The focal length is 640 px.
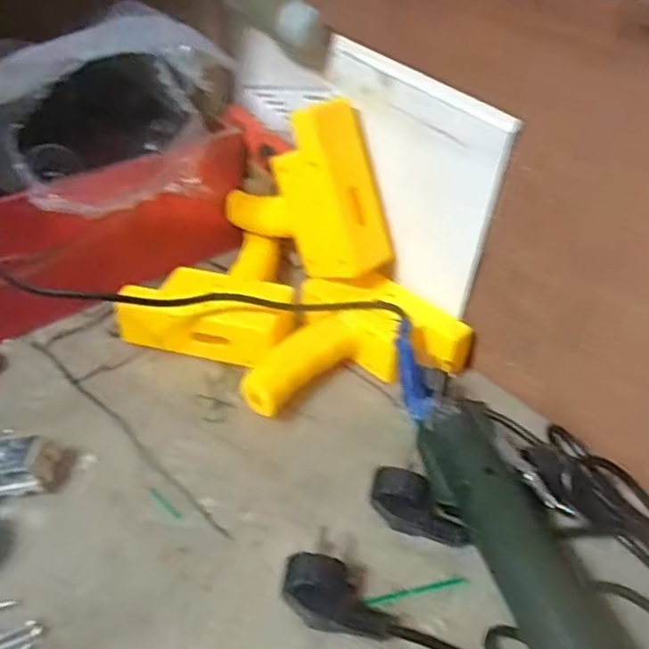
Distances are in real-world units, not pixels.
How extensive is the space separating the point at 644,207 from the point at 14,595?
409 mm

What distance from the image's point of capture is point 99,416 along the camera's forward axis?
456 mm

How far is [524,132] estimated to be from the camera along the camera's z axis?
1.260ft

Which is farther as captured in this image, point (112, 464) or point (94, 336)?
point (94, 336)

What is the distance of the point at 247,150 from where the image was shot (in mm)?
564

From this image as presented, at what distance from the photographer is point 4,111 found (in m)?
0.410

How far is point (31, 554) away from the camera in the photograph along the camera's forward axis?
0.375m

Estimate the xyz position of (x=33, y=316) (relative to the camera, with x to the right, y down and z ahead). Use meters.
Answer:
(-0.232, -0.007, 0.513)

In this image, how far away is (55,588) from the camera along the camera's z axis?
360 mm

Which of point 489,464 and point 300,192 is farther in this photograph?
point 300,192

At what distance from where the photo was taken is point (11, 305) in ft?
1.629

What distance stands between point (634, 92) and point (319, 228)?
23.4 centimetres

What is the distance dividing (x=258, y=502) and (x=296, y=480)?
0.096 ft

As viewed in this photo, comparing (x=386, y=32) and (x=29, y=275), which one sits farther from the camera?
(x=29, y=275)

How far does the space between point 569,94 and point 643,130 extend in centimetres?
4.5

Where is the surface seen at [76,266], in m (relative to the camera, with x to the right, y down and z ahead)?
(-0.200, -0.047, 0.517)

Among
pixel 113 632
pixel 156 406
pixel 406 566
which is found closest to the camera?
pixel 113 632

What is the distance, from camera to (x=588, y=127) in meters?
0.354

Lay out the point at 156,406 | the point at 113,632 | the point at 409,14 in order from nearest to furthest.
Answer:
1. the point at 113,632
2. the point at 409,14
3. the point at 156,406

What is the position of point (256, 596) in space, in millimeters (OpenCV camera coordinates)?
(-38, 152, 358)

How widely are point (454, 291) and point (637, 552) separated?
21.1cm

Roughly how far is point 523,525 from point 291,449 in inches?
6.31

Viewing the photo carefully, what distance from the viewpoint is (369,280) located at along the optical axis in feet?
1.698
